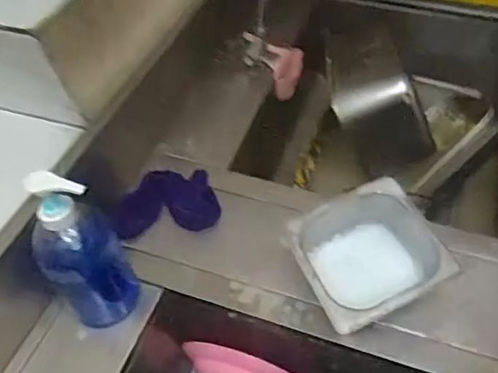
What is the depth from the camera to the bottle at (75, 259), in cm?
59.6
